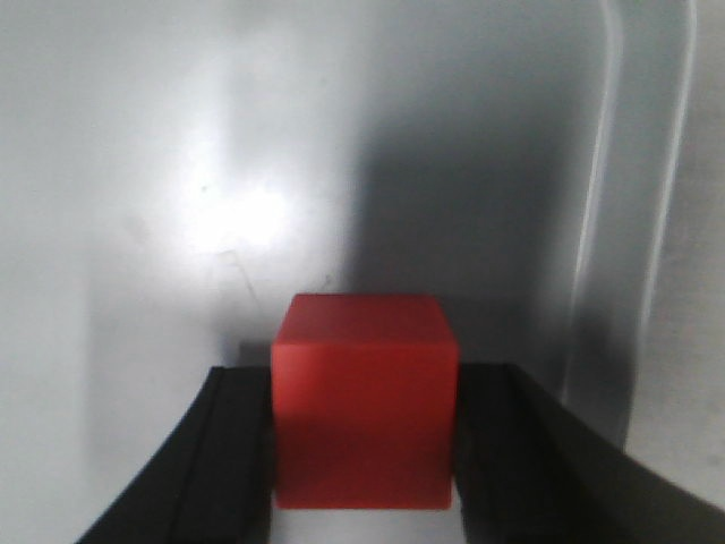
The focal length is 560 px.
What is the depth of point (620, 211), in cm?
12.6
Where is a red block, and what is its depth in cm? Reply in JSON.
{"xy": [366, 363], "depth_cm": 10.4}
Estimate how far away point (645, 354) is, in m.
0.14
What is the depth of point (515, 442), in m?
0.09
